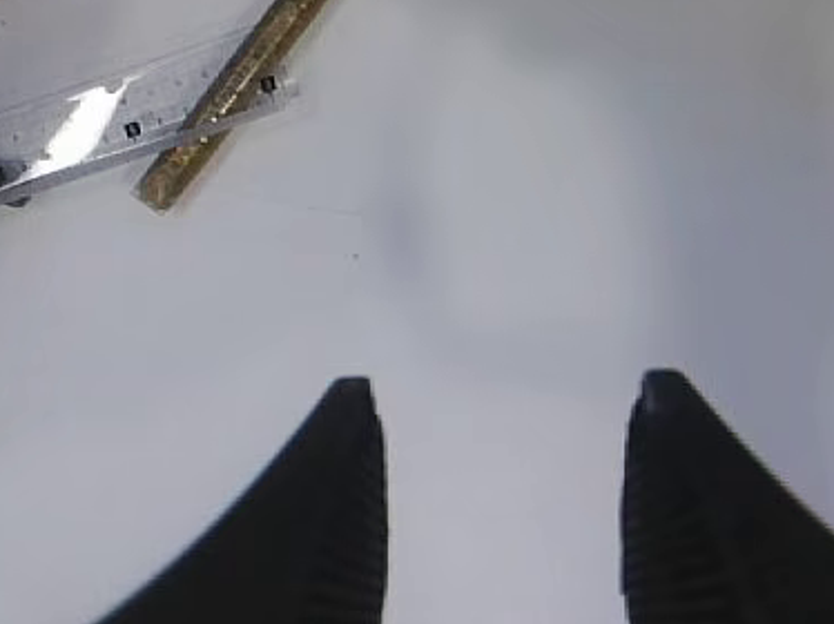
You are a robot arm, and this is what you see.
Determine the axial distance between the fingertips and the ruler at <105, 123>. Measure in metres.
0.271 m.
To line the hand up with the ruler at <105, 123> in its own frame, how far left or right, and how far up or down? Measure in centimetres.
Left by 13.6 cm and down by 7.3 cm.
